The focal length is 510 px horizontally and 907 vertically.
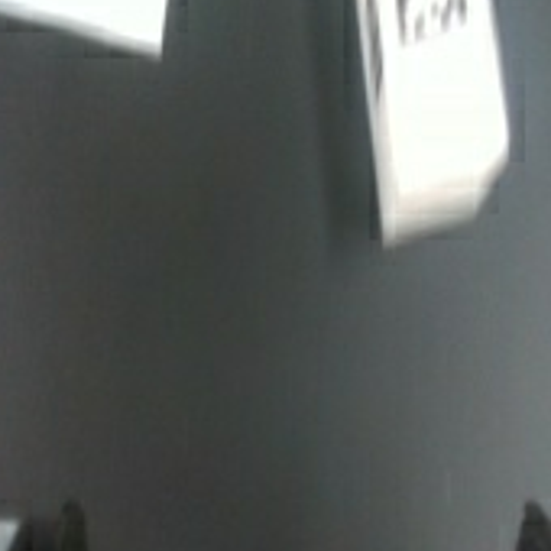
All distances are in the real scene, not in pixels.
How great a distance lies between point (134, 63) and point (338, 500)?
109mm

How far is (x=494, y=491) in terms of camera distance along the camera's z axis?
0.16 meters

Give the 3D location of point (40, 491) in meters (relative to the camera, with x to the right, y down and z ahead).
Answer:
(-0.077, 0.040, 0.167)

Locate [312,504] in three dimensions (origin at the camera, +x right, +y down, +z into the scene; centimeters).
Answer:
(1.2, 4.2, 16.5)

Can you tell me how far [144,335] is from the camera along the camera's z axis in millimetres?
171

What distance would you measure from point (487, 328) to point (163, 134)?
0.374 feet

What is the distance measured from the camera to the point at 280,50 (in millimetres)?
176

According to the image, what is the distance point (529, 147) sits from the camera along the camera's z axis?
17.1 centimetres

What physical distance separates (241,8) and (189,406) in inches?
3.10

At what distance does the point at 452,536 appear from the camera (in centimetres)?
16.3

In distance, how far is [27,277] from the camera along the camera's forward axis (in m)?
0.17

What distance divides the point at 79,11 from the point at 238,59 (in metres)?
0.06

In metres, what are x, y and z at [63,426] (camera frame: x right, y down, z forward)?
(-0.070, 0.028, 0.168)

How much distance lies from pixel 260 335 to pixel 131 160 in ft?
0.18

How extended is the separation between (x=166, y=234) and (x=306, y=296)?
0.160 ft

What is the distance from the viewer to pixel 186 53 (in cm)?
17.8

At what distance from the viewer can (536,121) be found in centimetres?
17.1

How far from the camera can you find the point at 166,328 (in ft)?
0.56
